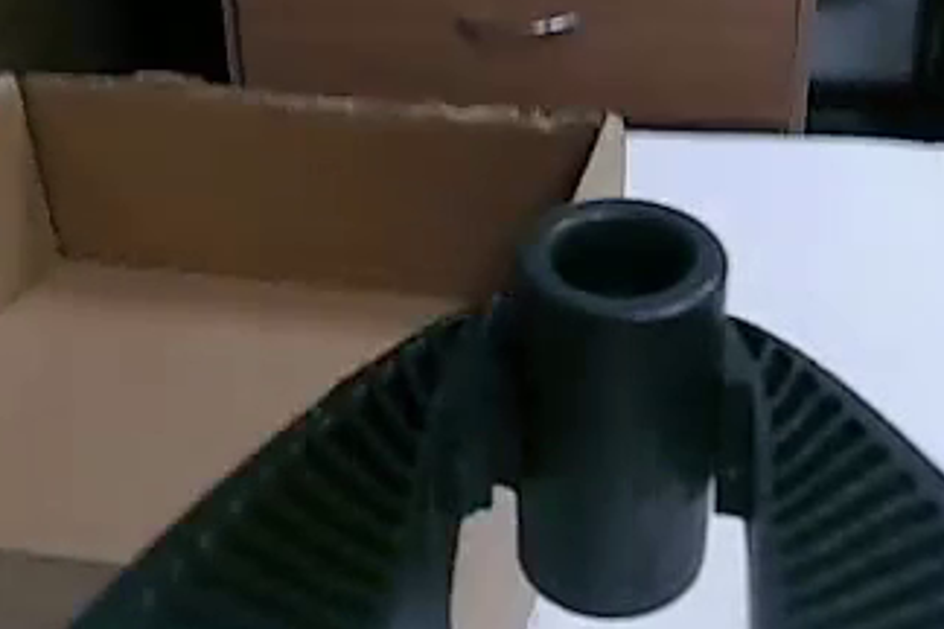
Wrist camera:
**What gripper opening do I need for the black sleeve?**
0.019 m.

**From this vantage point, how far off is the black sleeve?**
0.116 m.

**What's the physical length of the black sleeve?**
0.040 m.

